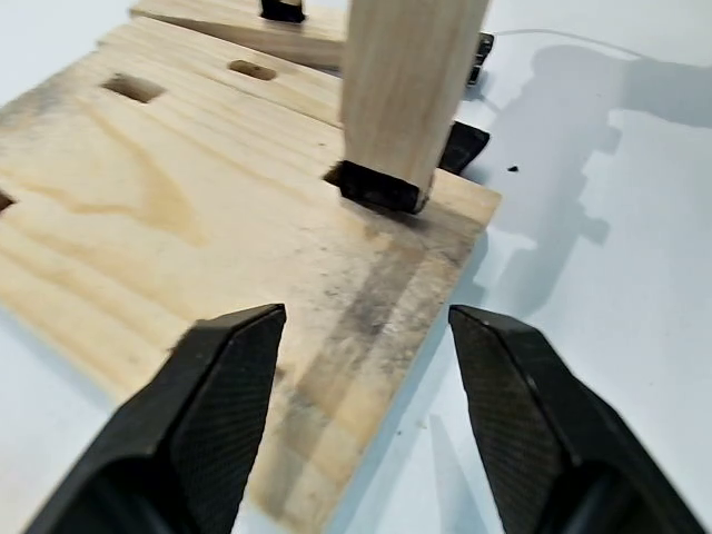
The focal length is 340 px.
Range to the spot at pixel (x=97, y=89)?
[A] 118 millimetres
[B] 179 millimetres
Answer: B
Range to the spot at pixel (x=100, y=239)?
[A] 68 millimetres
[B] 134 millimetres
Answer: B
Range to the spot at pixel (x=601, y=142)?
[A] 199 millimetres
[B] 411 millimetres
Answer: A
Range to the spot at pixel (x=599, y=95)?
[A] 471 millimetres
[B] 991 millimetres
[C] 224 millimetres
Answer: C
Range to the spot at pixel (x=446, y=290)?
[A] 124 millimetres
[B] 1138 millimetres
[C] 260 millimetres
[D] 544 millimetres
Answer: A
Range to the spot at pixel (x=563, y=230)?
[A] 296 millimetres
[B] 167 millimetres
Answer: B
